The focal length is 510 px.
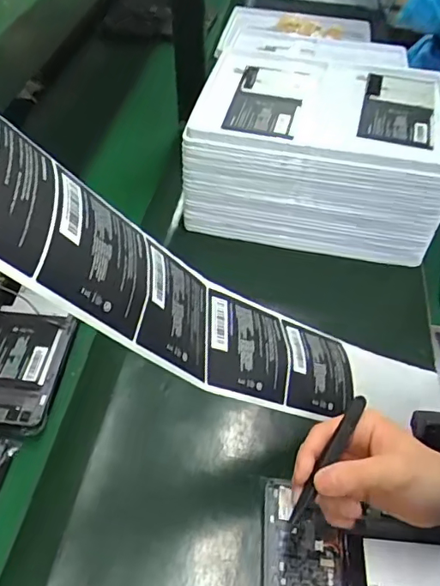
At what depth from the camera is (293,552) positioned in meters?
0.437

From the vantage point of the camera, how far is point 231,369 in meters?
0.386

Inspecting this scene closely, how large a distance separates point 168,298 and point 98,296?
69mm

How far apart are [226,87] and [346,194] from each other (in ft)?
0.886

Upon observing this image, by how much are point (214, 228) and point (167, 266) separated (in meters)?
0.366

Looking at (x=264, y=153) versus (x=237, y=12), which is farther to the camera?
(x=237, y=12)

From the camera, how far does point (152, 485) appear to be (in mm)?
513

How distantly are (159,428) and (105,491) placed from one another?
0.259 ft

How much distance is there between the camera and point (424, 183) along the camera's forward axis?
607 mm

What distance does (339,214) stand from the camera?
2.163 ft

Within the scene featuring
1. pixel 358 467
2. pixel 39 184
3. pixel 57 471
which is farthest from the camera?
pixel 57 471

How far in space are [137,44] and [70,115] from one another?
0.808 feet

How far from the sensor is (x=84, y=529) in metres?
0.479

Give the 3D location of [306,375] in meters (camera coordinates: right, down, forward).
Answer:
(0.073, 0.069, 0.433)

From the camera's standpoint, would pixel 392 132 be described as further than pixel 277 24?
No

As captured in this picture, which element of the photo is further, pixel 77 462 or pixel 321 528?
pixel 77 462

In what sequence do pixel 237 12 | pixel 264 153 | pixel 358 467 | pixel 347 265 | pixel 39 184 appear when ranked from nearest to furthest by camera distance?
pixel 39 184, pixel 358 467, pixel 264 153, pixel 347 265, pixel 237 12

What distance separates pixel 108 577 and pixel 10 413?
7.16 inches

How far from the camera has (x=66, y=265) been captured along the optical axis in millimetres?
260

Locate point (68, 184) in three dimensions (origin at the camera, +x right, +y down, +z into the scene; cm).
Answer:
(-8.4, -6.0, 27.9)

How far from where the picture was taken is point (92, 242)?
0.278 meters

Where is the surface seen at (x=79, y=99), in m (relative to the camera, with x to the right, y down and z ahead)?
(-0.332, -0.458, 1.190)

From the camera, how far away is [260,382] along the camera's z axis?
0.398 metres
